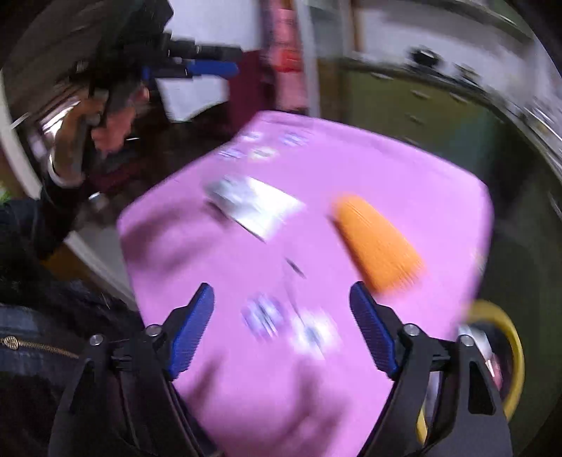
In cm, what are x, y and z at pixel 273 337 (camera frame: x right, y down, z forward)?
(-0.6, 10.4, 19.8)

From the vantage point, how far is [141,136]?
4.017 ft

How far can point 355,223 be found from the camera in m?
0.25

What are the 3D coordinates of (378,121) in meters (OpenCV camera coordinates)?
(0.863, -0.967, 1.560)

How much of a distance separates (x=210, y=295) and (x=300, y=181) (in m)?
0.29

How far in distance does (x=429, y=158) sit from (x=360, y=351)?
0.39 metres

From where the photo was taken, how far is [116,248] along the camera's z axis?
126.7 centimetres

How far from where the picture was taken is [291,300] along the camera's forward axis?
0.735ft

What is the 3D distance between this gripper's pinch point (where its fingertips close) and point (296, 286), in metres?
0.11

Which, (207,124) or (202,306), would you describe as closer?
(202,306)

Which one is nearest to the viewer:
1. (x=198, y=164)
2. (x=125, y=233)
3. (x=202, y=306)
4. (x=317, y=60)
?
(x=202, y=306)

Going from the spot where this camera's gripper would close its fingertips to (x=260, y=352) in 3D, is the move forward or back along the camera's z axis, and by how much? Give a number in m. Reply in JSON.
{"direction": "forward", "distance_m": 0.060}

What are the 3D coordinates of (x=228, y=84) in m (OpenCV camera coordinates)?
(-0.308, -0.905, 1.077)

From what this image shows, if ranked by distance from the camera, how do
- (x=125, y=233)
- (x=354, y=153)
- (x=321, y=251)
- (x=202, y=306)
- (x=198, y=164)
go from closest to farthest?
1. (x=202, y=306)
2. (x=321, y=251)
3. (x=125, y=233)
4. (x=354, y=153)
5. (x=198, y=164)

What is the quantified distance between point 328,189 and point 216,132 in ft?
4.51

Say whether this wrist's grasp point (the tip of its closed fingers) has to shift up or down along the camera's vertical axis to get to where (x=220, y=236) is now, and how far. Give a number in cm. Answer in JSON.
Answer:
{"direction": "up", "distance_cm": 3.1}

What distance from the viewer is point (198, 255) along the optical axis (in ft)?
0.94

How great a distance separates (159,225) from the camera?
343 millimetres

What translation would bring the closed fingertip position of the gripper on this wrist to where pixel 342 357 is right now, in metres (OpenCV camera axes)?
(0.058, 0.081, 0.045)

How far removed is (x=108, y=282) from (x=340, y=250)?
0.70 meters

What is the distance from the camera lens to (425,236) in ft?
0.81

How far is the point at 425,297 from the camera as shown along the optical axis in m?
0.19

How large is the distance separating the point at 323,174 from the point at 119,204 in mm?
1916

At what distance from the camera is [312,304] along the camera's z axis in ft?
0.71

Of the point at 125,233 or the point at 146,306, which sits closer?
the point at 146,306

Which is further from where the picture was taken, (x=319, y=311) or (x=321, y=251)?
(x=321, y=251)

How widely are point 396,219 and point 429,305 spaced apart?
13.2 cm
